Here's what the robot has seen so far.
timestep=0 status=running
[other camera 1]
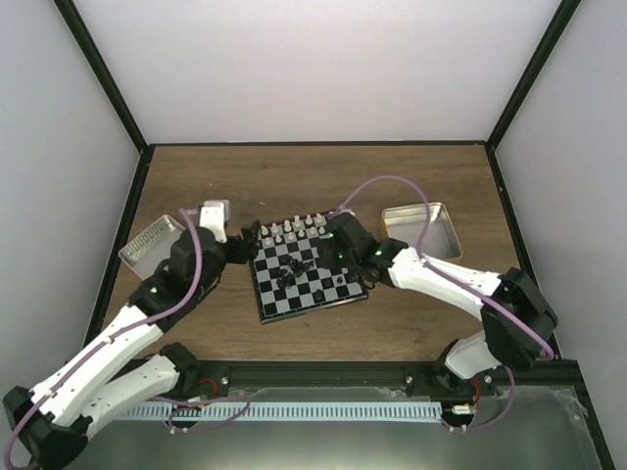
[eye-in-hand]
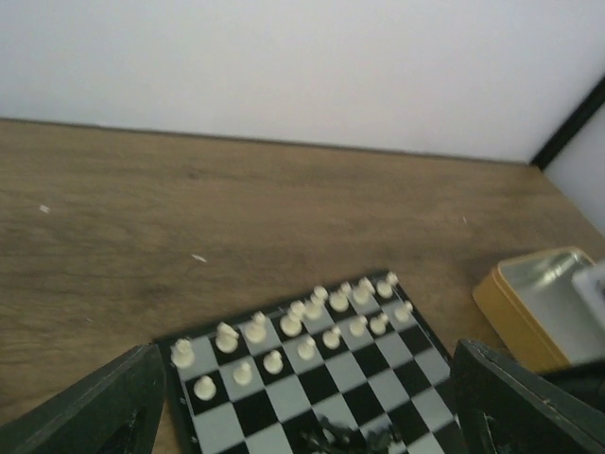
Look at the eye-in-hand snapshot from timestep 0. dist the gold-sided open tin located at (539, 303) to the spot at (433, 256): 16.0 cm
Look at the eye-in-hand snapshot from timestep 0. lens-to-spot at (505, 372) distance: 7.2 cm
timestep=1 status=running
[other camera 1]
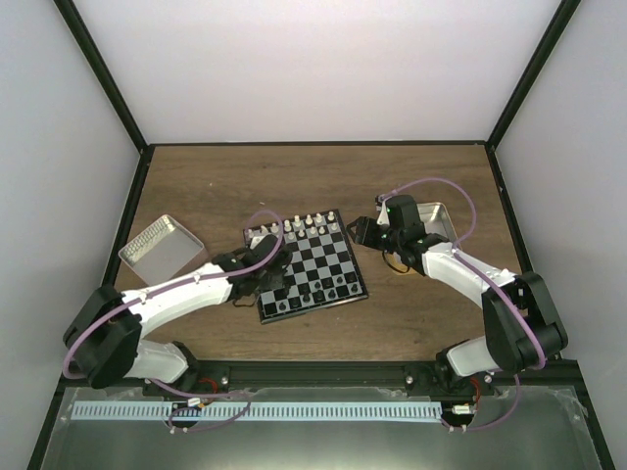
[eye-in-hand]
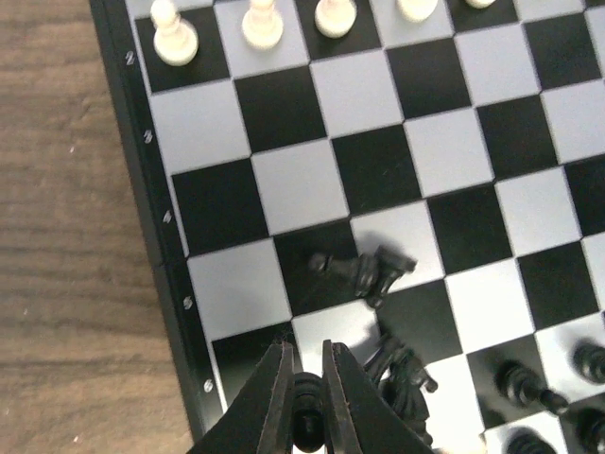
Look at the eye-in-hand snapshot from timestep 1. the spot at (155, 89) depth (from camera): 14.2 cm
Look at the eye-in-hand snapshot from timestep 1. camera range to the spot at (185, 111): 14.3 cm
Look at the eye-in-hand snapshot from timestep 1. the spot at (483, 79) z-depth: 15.5 cm
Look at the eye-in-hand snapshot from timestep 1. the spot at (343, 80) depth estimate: 14.9 cm
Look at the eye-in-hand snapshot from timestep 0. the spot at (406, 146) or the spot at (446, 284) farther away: the spot at (406, 146)
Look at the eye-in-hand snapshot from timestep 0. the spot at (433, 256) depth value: 52.6 cm
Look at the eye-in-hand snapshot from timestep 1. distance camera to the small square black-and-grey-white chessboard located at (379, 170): 14.8 cm
